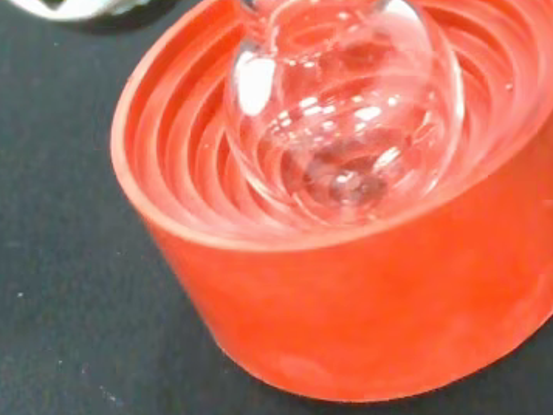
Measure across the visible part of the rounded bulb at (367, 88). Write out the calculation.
Actual size ~ 4.8 cm
Opposite edges: (226, 88), (462, 88)
Size in the image = 462 - 226 = 236 px
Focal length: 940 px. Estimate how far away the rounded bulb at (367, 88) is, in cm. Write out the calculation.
Depth = focal length * actual size / size in the image = 940 * 4.8 / 236 = 19.1 cm
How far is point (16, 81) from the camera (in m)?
0.304
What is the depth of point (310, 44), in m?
0.180
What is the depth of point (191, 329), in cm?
22.7
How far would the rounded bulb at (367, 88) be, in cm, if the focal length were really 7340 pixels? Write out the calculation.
Depth = focal length * actual size / size in the image = 7340 * 4.8 / 236 = 149.3 cm
